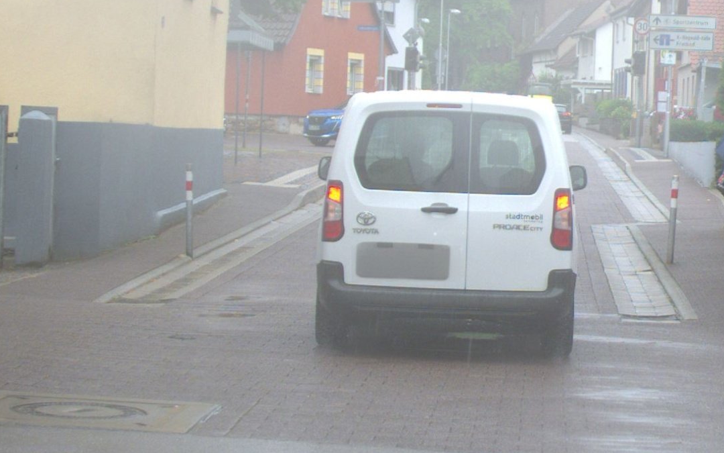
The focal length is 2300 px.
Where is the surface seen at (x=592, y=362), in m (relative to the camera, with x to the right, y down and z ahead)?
(1.56, 0.91, 15.42)

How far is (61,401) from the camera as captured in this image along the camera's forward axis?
1242 centimetres

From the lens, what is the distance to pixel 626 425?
41.3 feet

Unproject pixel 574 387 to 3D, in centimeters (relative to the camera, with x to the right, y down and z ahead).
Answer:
(133, 100, 1429)

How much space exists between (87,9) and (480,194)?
12029mm

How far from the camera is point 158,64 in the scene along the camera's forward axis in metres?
26.1

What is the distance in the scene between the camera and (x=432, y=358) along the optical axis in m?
15.5

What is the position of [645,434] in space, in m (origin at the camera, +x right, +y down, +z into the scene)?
(1.53, 1.12, 12.36)

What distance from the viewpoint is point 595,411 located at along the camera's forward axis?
13.3 m

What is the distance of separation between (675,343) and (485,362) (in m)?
2.30

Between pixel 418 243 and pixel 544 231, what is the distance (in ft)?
2.72

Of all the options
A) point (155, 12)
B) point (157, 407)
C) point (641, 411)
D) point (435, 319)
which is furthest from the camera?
point (155, 12)

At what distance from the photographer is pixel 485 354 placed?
15.8m

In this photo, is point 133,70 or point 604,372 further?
point 133,70

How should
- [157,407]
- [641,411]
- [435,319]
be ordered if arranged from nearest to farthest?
[157,407] < [641,411] < [435,319]

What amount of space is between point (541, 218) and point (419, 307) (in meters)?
0.99

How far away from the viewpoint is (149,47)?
26116 mm

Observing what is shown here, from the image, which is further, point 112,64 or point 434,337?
point 112,64

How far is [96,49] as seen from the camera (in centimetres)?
2614

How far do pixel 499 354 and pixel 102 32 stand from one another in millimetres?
11726

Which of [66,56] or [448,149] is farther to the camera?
[66,56]

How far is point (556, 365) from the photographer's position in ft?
50.9

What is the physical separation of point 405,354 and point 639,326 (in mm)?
3723
